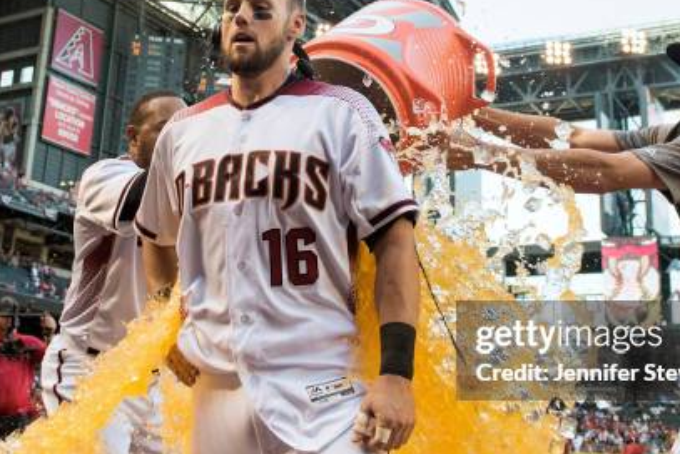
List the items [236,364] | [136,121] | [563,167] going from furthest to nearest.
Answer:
[136,121], [563,167], [236,364]

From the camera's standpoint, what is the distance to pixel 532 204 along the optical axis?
2.91 m

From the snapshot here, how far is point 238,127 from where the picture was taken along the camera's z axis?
222 cm

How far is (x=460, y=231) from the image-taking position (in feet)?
10.2

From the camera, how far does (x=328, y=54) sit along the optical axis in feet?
9.59

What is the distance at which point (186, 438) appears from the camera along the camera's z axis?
2996 millimetres

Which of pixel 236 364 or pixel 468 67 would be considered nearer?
pixel 236 364

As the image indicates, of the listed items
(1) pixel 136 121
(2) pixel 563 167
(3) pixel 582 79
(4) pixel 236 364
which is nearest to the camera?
(4) pixel 236 364

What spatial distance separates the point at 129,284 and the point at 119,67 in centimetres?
3714

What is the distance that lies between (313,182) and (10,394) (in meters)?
5.89

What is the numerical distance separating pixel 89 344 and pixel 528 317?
1.78 m

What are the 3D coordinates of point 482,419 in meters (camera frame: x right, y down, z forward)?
(0.43, 0.59, 2.65)

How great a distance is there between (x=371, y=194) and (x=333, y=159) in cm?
13

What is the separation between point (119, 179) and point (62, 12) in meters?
36.7

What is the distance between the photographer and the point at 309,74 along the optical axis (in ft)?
7.80

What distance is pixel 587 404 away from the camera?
3219 centimetres

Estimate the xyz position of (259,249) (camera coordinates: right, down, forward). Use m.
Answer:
(-0.19, 0.05, 2.10)

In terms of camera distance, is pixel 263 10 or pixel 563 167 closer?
pixel 263 10

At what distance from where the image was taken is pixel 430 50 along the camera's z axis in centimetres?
300

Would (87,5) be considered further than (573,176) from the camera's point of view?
Yes

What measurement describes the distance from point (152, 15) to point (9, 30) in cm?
617

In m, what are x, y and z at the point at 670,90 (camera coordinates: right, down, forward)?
(13.26, -5.46, 35.02)

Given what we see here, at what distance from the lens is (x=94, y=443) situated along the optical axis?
3056 mm
